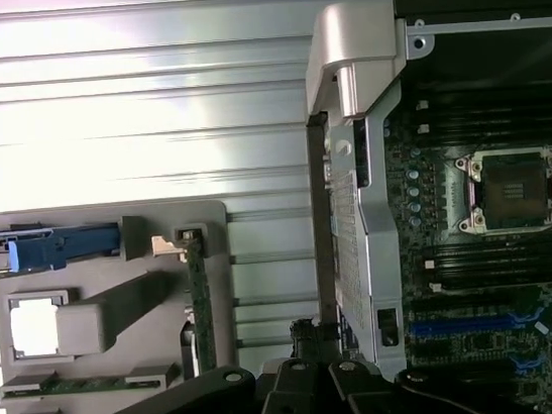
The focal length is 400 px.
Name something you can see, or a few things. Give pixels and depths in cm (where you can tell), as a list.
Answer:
- tray (213, 227)
- gpu (200, 312): 29.9 cm

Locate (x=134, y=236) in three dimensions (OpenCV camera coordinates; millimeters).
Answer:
(-122, 26, 347)

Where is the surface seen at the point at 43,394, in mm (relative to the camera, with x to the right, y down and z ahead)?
(-200, 162, 342)

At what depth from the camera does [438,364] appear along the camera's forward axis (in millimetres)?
346

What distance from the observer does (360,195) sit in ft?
0.708

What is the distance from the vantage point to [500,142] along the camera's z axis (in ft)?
1.128

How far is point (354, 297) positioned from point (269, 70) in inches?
8.82

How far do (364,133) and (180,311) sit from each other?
0.245m

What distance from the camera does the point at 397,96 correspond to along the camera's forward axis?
0.215m

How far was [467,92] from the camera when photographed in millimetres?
343

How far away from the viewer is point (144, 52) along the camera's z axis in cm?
37.1

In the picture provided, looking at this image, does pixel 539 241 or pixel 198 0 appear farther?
pixel 198 0

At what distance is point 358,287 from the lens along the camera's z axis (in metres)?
0.232

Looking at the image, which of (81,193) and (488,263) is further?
(81,193)

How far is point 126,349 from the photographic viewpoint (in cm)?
36.6

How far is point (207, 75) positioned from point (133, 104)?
73 mm

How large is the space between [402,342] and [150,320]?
0.247 meters

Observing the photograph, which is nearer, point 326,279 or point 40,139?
point 326,279
